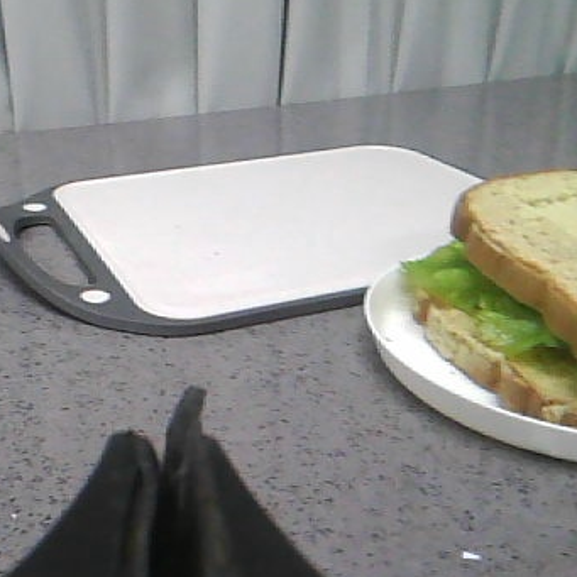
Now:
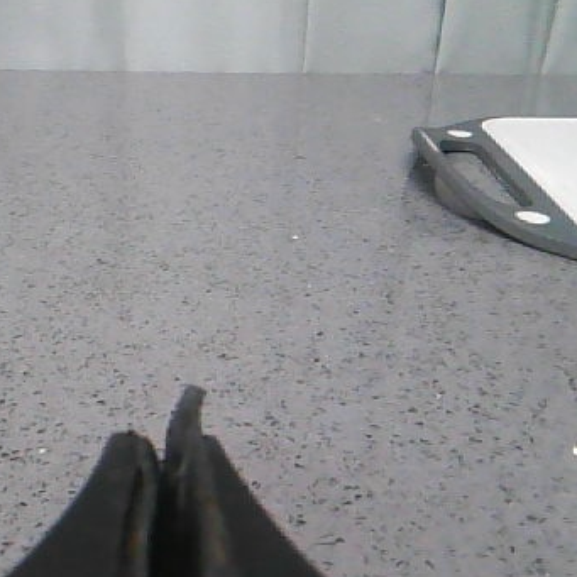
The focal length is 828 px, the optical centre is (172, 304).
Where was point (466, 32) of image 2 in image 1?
[35, 93]
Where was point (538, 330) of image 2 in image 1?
[101, 418]
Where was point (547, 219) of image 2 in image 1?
[107, 296]
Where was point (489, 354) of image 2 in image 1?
[60, 455]
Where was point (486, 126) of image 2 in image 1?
[58, 194]
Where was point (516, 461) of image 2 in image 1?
hidden
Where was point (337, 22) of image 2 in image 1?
out of view
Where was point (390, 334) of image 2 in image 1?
out of view
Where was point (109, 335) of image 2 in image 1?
out of view
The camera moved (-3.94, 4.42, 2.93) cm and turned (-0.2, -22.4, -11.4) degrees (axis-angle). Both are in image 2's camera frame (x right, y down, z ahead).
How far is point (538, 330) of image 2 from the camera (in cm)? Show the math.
In image 1: (101, 418)
Lens distortion: small
Corrected for the turn = (101, 418) rotated by (0.2, 22.4, 11.4) degrees = (408, 436)
Disparity in x = 408 − 538 = -130 px
Pixels from centre = 408 − 172 = 236 px
Depth = (focal length × move right − pixels from centre × move ahead) ÷ disparity = (828 × (-3.94) − 236 × 2.93) ÷ (-130) = (-3262.32 − 691.48) ÷ (-130) = -3953.8 ÷ (-130) = 30.4 cm
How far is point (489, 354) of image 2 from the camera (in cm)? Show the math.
In image 1: (60, 455)
Lens distortion: small
Corrected for the turn = (60, 455) rotated by (0.2, 22.4, 11.4) degrees = (358, 462)
Disparity in x = 358 − 489 = -131 px
Pixels from centre = 358 − 172 = 186 px
Depth = (focal length × move right − pixels from centre × move ahead) ÷ disparity = (828 × (-3.94) − 186 × 2.93) ÷ (-131) = (-3262.32 − 544.98) ÷ (-131) = -3807.3 ÷ (-131) = 29.1 cm
